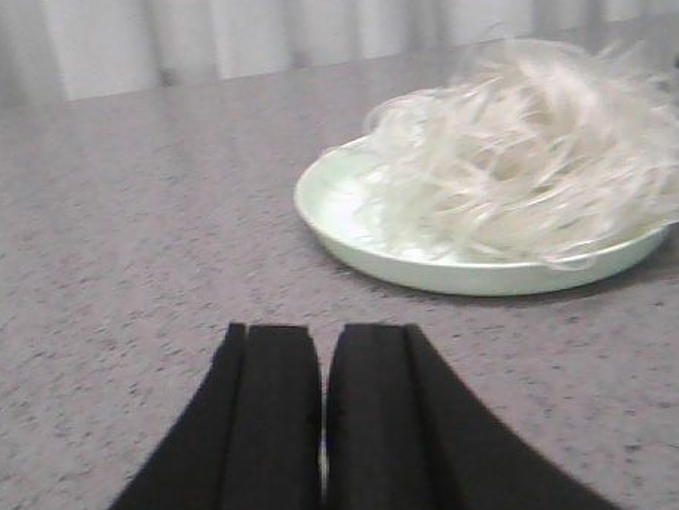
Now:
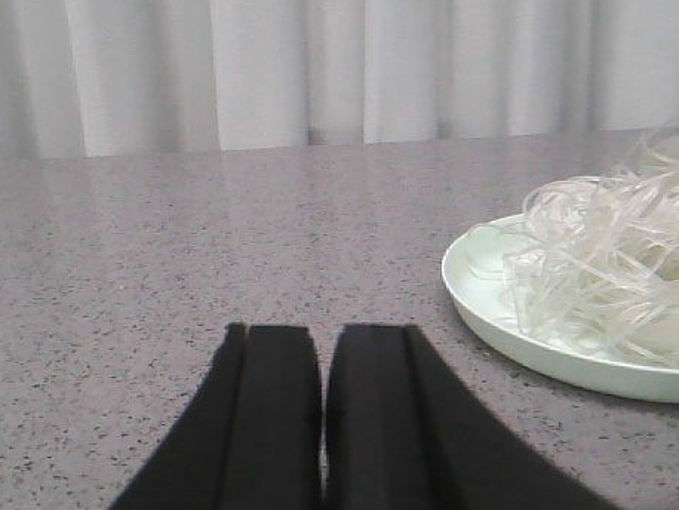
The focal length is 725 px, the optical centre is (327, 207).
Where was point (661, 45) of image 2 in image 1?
out of view
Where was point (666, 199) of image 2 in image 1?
[493, 103]
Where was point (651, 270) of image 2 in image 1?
[487, 173]
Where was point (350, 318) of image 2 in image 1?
[212, 256]
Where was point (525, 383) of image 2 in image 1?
[383, 295]
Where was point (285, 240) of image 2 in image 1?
[141, 187]
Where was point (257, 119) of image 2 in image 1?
[102, 64]
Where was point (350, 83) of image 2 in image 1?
[198, 18]
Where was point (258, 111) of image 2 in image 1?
[103, 56]
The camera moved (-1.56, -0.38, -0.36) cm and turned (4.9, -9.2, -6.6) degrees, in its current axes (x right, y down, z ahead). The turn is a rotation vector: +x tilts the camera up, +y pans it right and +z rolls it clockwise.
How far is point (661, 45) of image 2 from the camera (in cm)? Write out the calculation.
In image 1: out of view, so can't triangulate
Depth ~ 71.7 cm
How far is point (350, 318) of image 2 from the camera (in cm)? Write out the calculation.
In image 1: (212, 256)
Lens distortion: small
With the camera's turn undone = (212, 256) rotated by (-4.9, 9.2, 6.6) degrees = (320, 311)
Shift in x = 320 - 350 = -30 px
Pixels from centre = 320 - 327 = -7 px
Depth = (focal length * move right - pixels from centre * move ahead) / shift = (725 * (-1.56) - (-7) * (-0.36)) / (-30) = (-1131 - 2.52) / (-30) = -1133.52 / (-30) = 37.8 cm
